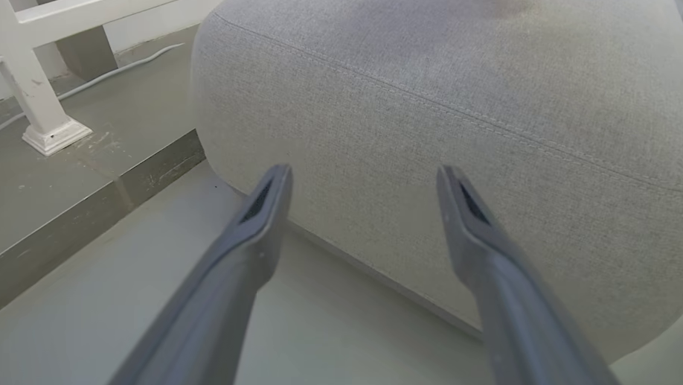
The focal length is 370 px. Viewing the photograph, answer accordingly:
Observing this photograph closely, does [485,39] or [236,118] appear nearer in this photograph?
[485,39]

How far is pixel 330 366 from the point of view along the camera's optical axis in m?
0.44

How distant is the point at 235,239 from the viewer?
0.272ft

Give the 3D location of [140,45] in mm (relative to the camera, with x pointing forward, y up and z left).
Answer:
(775, 325, 446)

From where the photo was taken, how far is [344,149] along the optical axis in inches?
12.65

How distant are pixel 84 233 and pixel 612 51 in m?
0.66

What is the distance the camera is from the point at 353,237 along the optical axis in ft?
1.28

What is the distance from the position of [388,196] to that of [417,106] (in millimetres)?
85

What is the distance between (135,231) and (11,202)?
0.15m

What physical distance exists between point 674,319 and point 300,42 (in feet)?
1.27

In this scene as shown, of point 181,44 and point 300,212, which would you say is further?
point 181,44

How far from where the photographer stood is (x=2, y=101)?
0.61 meters

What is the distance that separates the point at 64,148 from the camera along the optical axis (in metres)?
0.54

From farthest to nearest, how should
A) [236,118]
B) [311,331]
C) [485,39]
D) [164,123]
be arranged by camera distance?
[164,123], [311,331], [236,118], [485,39]

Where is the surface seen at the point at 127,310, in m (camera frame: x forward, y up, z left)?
(0.465, -0.146, 0.265)

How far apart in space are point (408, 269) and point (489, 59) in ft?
0.70

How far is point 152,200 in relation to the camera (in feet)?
1.89

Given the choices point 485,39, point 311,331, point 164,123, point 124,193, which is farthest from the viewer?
point 164,123

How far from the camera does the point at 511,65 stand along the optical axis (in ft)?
0.93

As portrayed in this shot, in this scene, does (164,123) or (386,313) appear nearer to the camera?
(386,313)

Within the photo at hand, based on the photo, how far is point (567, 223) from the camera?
261 mm

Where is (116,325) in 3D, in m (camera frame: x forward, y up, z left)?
(0.451, -0.160, 0.270)
